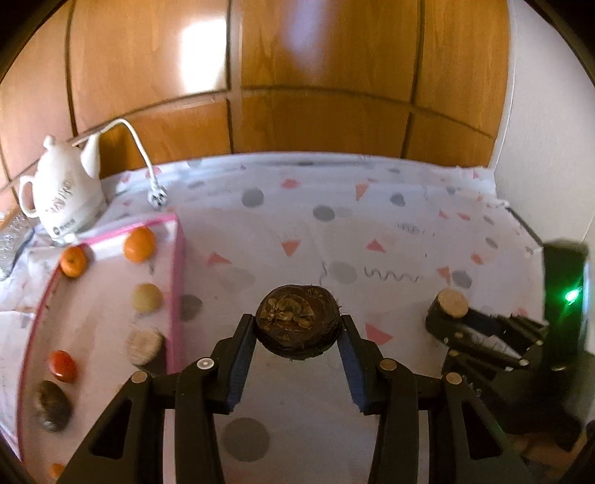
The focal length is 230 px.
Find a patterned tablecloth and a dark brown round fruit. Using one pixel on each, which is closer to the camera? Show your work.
Patterned tablecloth: at (334, 230), depth ~ 28.4 cm
Dark brown round fruit: at (297, 320), depth ~ 10.9 cm
Comparison: 10.9 < 28.4
Closer: dark brown round fruit
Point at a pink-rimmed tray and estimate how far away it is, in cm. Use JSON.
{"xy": [175, 283], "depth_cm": 17.7}
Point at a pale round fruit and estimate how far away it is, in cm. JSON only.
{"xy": [147, 297], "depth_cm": 16.3}
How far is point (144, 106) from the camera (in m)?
0.297
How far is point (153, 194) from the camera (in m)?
0.299
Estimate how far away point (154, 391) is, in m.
0.061
